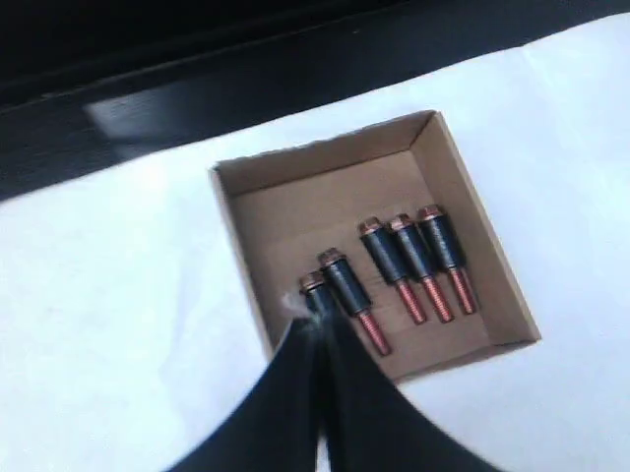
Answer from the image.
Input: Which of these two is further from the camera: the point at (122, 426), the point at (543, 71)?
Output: The point at (543, 71)
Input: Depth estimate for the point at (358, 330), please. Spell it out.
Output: Thirty centimetres
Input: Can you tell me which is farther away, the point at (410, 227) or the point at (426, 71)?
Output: The point at (426, 71)
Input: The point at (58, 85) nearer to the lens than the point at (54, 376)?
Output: No
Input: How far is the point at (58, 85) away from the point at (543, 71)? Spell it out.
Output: Thirty-four centimetres
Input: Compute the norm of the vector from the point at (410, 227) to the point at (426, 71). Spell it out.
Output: Twelve centimetres
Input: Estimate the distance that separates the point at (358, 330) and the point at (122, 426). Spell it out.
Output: Fourteen centimetres
